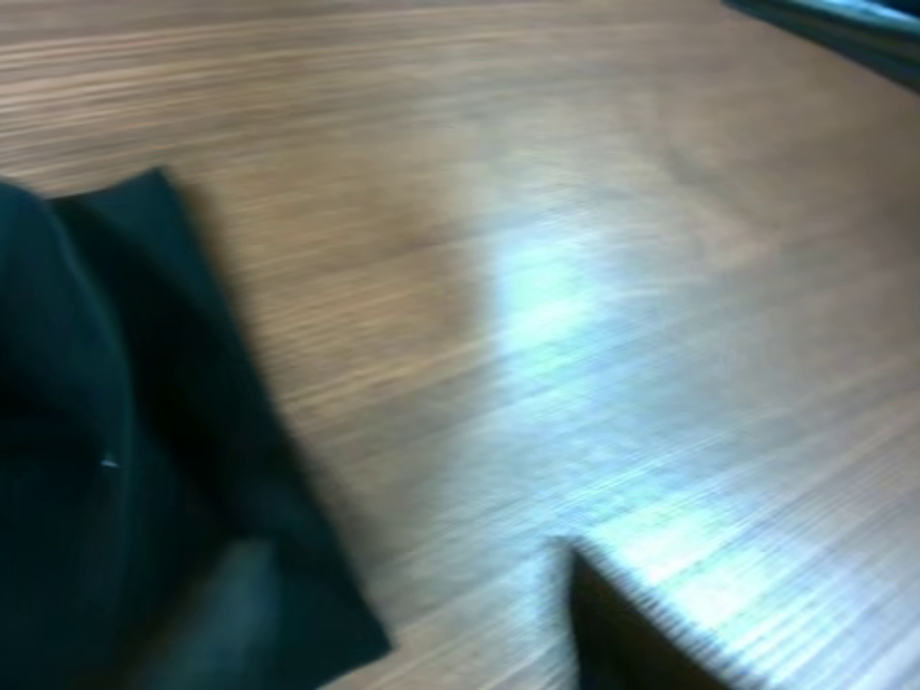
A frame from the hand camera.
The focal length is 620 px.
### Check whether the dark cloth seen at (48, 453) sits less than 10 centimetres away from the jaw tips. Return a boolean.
false

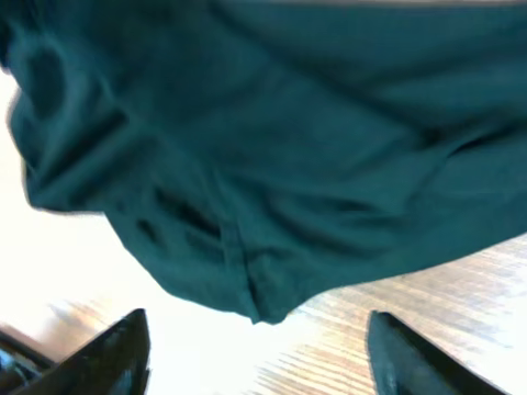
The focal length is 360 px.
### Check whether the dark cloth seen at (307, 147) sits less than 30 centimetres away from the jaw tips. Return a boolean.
true

